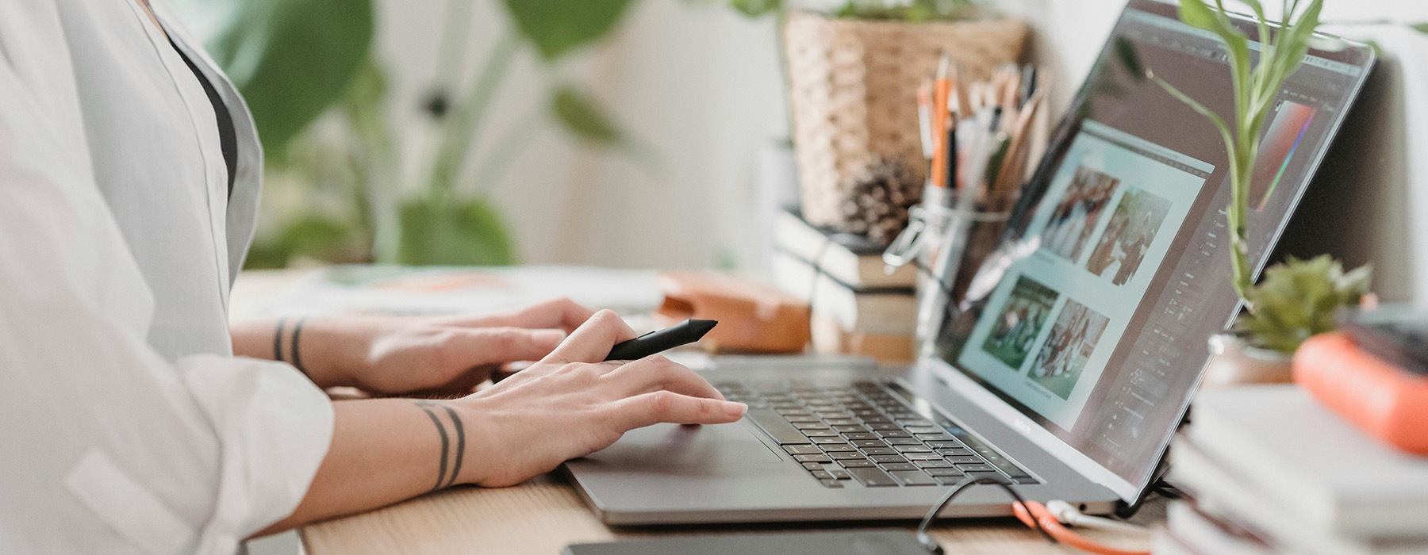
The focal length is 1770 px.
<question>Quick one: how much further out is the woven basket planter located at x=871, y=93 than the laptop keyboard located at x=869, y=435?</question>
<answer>Roughly 28.5 centimetres.</answer>
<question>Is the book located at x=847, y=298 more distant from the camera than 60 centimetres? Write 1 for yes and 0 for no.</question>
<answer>1</answer>
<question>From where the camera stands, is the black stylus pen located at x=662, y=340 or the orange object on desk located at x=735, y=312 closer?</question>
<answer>The black stylus pen.</answer>
